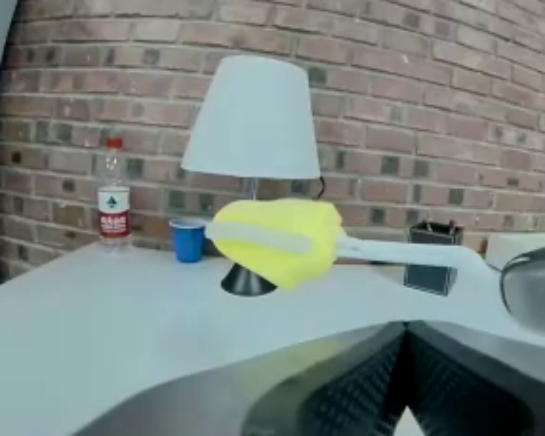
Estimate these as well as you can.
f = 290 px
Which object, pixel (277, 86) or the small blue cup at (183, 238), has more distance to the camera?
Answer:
small blue cup at (183, 238)
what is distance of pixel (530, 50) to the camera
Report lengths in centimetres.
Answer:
47.2
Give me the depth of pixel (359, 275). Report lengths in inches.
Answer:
22.6
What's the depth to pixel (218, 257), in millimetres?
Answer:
651
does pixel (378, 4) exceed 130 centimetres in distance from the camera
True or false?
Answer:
false
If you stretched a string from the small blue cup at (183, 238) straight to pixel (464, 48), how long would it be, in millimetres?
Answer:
754
